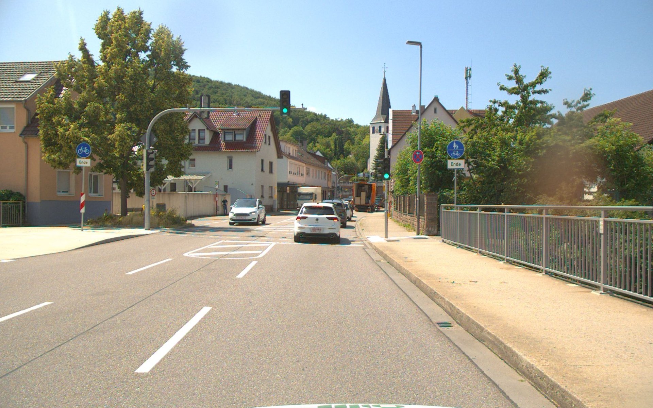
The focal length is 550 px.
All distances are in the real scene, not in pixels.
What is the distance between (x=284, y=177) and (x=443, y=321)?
68.8 meters

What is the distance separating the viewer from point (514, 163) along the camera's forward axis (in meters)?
22.9

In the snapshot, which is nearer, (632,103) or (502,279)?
(502,279)

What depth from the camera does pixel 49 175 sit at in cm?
3143

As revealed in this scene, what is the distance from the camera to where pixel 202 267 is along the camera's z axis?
12.2m

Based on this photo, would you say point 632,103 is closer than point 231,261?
No

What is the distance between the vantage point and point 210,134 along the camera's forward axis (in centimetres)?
6315

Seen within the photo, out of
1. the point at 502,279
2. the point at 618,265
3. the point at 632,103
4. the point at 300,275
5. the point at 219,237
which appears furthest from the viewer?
the point at 632,103

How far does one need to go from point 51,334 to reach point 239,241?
13634 millimetres

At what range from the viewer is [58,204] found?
32.1 meters

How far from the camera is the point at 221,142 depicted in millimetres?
63191

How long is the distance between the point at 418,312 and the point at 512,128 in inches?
787

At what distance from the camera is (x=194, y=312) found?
7431mm

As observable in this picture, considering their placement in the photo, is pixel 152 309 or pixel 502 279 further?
pixel 502 279

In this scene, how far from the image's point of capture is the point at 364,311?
7.77 m

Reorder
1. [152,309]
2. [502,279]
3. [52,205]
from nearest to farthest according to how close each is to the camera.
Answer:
[152,309], [502,279], [52,205]

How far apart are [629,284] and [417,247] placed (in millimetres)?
9591

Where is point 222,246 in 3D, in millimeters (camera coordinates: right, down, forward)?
(-3570, 1415, 17869)

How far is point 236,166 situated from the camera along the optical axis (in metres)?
62.3

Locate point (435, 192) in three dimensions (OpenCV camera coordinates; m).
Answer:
(4.50, -0.34, 23.89)

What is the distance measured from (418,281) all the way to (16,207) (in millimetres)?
26401

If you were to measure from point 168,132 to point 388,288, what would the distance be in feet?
68.3

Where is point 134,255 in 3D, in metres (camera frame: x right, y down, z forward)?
(-5.23, 1.38, 14.55)
